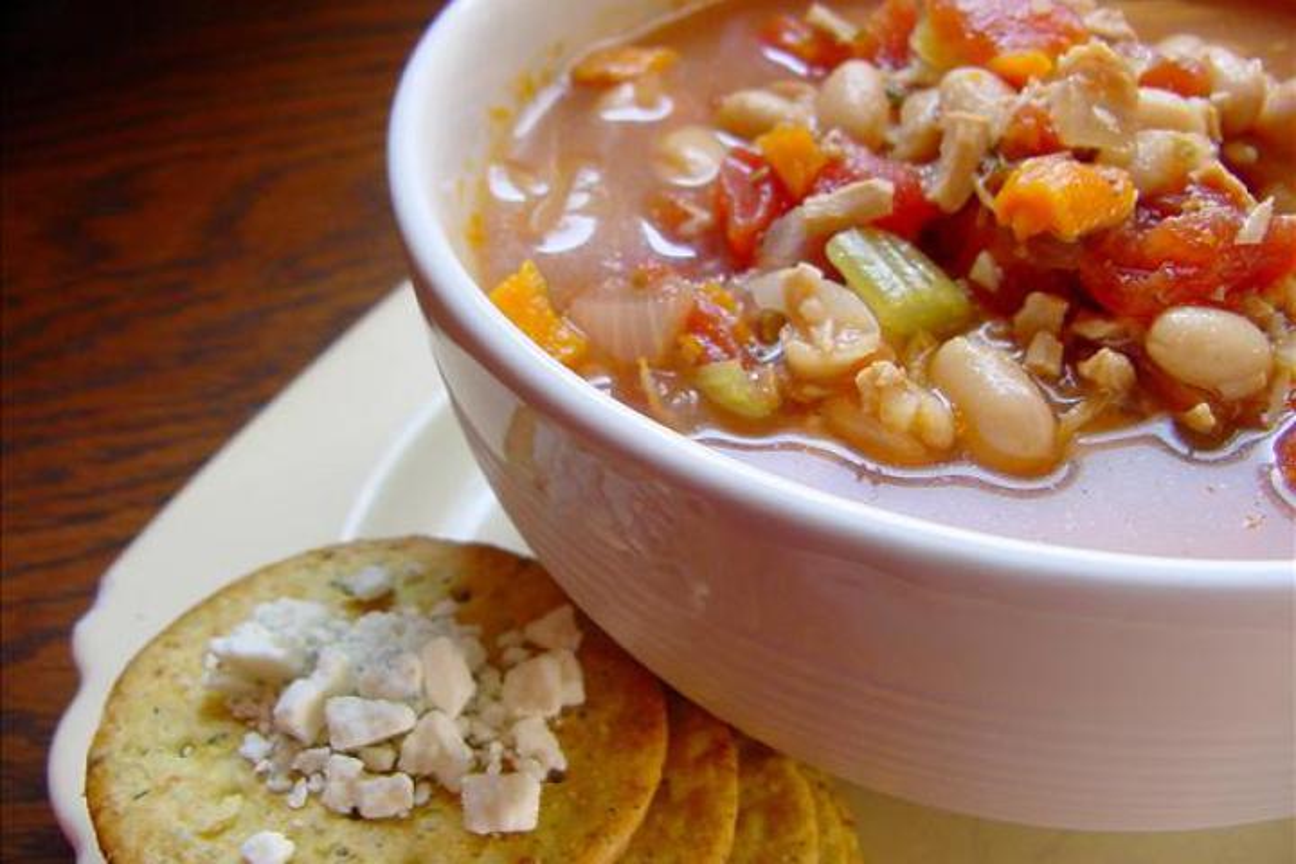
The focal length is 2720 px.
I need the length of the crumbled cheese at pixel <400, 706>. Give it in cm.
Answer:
3.8 cm.
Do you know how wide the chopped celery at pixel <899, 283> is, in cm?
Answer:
Something like 0.8 cm.
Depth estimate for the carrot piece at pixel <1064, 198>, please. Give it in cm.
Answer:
Somewhere near 26.6 cm.
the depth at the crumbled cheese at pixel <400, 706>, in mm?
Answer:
It's 276 mm away.
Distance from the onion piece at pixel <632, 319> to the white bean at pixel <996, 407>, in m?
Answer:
Approximately 0.039 m.
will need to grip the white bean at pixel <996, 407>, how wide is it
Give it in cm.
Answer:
0.8 cm
